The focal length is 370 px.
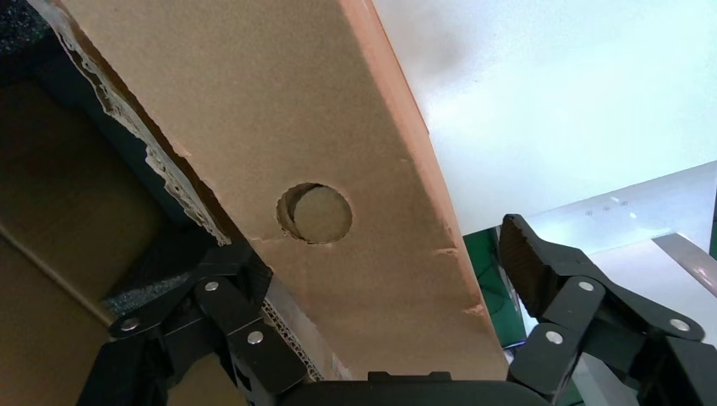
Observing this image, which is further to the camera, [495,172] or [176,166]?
[495,172]

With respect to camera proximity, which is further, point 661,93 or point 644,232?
point 644,232

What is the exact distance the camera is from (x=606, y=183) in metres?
0.40

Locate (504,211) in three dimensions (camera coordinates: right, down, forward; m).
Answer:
(0.164, 0.004, 0.416)

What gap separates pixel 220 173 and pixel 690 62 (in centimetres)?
41.8

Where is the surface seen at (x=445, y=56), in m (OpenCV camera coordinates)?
(0.074, -0.132, 0.319)

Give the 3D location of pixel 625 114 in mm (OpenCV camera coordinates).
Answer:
(256, -90, 351)

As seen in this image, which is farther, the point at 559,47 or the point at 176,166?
the point at 559,47

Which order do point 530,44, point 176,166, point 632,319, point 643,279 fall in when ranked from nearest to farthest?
point 632,319 < point 176,166 < point 530,44 < point 643,279

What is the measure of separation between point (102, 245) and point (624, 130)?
0.56 metres

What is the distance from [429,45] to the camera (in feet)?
1.03

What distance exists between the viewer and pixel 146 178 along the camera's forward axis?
1.403 ft

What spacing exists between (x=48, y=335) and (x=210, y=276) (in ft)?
1.14

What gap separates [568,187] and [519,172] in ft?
0.20

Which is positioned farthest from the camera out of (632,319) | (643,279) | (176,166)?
(643,279)

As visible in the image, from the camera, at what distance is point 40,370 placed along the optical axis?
330mm

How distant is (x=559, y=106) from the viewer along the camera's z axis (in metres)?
0.35

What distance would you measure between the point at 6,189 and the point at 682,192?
1119 millimetres

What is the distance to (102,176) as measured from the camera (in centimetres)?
40.0

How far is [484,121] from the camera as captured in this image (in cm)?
35.4

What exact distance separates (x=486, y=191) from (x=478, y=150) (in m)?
0.05

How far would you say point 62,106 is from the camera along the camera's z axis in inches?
14.29

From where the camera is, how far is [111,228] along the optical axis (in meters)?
0.41
